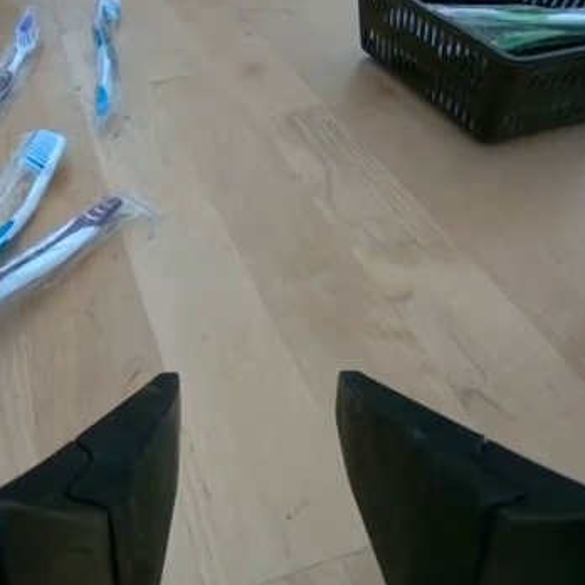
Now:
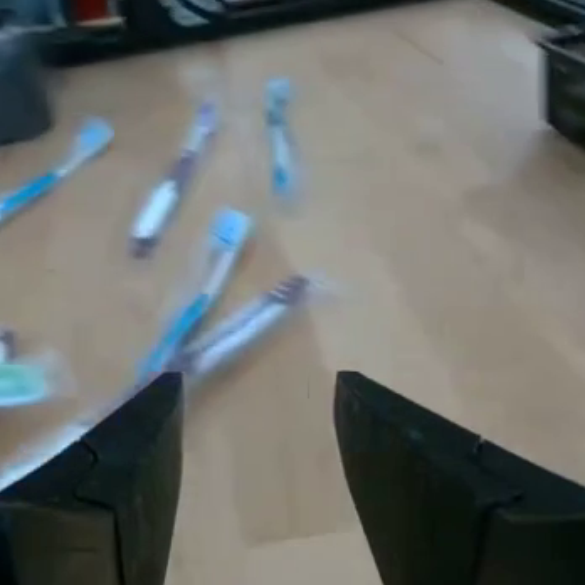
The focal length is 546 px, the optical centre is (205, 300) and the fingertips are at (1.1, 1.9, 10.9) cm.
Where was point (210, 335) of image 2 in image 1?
[12, 263]
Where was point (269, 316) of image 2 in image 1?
[79, 240]
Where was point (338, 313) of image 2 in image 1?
[152, 233]
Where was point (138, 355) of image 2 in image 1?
out of view
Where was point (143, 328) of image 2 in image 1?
out of view
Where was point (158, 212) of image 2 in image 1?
out of view
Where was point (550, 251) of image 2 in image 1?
[356, 169]
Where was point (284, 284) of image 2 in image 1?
[98, 206]
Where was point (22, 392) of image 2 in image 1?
out of view
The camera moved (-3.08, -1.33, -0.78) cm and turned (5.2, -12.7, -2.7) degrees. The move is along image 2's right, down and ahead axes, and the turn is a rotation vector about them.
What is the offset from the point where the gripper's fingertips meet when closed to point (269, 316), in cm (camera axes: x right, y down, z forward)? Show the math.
Match in image 1: (79, 240)
Lens distortion: small
Without the rotation = (79, 240) rotated by (-5.2, 12.7, 2.7) degrees = (204, 288)
Parallax in x = 204 - 269 = -65 px
Pixels from centre = 204 - 205 = -1 px
Depth = (focal length * move right - pixels from centre * move ahead) / parallax = (546 * (-3.08) - (-1) * (-0.78)) / (-65) = (-1681.68 - 0.78) / (-65) = -1682.46 / (-65) = 25.9 cm
Right of the camera = (x - centre x) * depth / focal length = (269 - 205) * 25.9 / 546 = 3.0 cm
Down from the camera = (y - centre y) * depth / focal length = (316 - 300) * 25.9 / 546 = 0.8 cm
Offset = (right, down, depth) - fingertips = (3.0, 0.8, 25.9) - (1.1, 1.9, 10.9) = (1.9, -1.1, 15.0) cm
Between the fingers? no
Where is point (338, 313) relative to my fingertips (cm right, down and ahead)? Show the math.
Match in image 1: (152, 233)
Lens distortion: small
Without the rotation = (152, 233) rotated by (-5.2, 12.7, 2.7) degrees = (276, 283)
Parallax in x = 276 - 338 = -62 px
Pixels from centre = 276 - 205 = 71 px
Depth = (focal length * move right - pixels from centre * move ahead) / parallax = (546 * (-3.08) - 71 * (-0.78)) / (-62) = (-1681.68 - (-55.38)) / (-62) = -1626.3 / (-62) = 26.2 cm
Right of the camera = (x - centre x) * depth / focal length = (338 - 205) * 26.2 / 546 = 6.4 cm
Down from the camera = (y - centre y) * depth / focal length = (313 - 300) * 26.2 / 546 = 0.6 cm
Offset = (right, down, depth) - fingertips = (6.4, 0.6, 26.2) - (1.1, 1.9, 10.9) = (5.3, -1.3, 15.3) cm
Between the fingers? no
